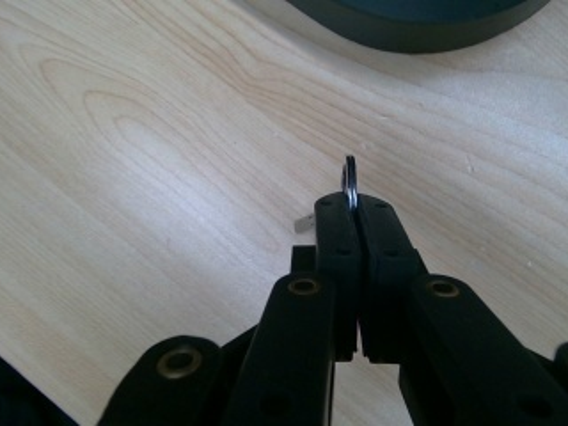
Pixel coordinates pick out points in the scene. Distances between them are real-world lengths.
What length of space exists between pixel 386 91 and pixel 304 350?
0.14 meters

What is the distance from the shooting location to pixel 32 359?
0.21 metres

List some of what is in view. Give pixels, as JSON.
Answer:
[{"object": "thin metal key ring", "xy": [350, 178]}]

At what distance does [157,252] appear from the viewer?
194 millimetres

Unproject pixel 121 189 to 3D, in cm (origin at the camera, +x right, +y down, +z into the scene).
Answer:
(-7.9, -1.2, 19.8)

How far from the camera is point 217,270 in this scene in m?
0.19

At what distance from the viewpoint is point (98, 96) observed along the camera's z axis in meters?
0.20

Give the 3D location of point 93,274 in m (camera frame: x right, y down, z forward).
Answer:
(-0.095, 0.031, 0.202)

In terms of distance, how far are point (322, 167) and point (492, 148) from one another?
74 millimetres

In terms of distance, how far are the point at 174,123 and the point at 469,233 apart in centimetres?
14.5

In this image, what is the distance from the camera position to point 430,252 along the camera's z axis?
0.16 metres

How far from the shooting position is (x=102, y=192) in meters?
0.20

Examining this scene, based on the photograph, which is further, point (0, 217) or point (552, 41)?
point (0, 217)

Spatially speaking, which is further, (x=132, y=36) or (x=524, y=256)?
(x=132, y=36)

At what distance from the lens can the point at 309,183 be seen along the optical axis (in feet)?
0.58

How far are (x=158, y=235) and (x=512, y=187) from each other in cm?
16.3

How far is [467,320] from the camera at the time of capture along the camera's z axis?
0.200 ft

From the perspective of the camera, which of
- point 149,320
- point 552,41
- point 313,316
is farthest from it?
point 149,320
